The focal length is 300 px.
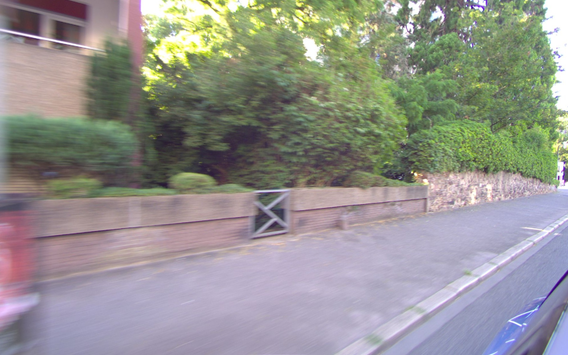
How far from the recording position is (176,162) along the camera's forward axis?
6660 millimetres

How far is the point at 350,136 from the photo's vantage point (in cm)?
646

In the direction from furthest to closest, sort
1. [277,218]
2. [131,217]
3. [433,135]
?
[433,135]
[277,218]
[131,217]

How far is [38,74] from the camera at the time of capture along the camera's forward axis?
15.1 feet

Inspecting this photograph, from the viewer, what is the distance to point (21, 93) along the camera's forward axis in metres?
4.52

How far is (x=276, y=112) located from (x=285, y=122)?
22.1 inches

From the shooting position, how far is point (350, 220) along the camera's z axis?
7254mm

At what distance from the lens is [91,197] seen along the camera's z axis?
11.9 feet

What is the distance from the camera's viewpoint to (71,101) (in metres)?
4.84

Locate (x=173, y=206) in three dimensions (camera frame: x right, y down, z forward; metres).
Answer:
(-1.62, 0.41, 4.31)

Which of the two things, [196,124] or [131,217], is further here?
[196,124]

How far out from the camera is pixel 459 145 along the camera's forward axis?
10.9 meters

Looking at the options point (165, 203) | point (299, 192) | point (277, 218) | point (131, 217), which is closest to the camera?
point (131, 217)

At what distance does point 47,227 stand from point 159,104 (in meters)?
4.31

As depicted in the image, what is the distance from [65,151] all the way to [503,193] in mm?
18744

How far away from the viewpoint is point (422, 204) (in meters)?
9.72

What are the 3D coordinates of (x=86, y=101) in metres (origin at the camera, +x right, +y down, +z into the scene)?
(-3.05, -1.13, 4.54)

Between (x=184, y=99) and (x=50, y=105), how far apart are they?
7.67ft

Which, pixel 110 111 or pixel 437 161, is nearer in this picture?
pixel 110 111

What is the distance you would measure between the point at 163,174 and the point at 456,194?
10.4 metres

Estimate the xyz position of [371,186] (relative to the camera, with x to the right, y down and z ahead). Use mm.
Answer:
(2248, 231, 7645)

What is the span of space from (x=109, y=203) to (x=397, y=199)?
24.2 feet

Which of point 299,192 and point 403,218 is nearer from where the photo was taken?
point 299,192
